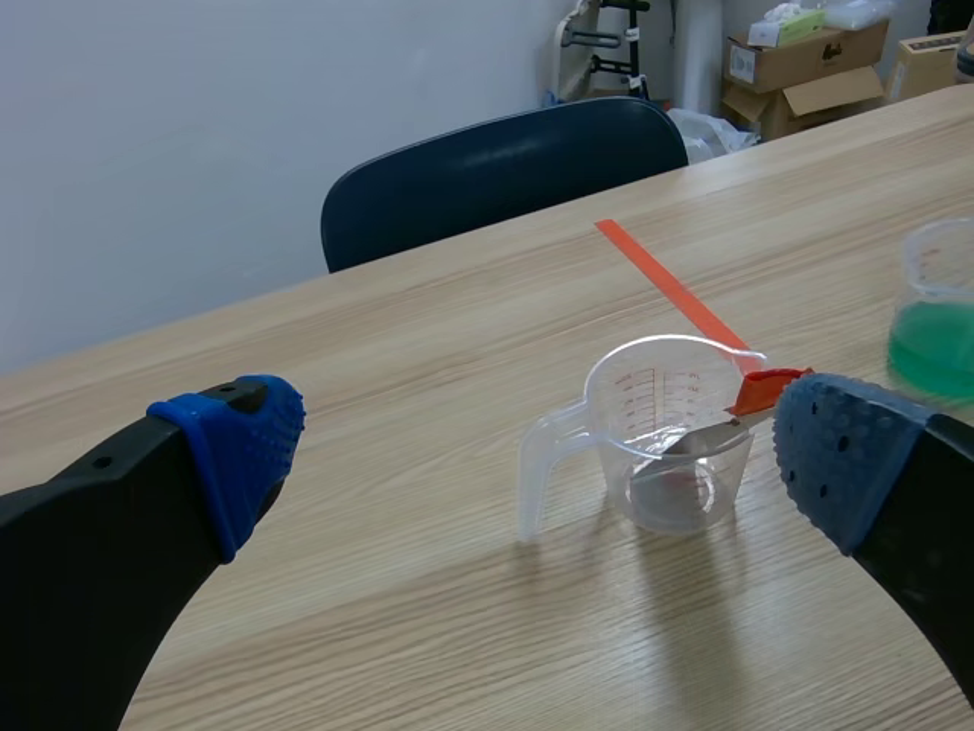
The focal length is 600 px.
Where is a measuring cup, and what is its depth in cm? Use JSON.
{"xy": [661, 387], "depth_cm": 35.8}
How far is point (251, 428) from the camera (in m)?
0.097
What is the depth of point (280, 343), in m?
0.559
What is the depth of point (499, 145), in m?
0.685
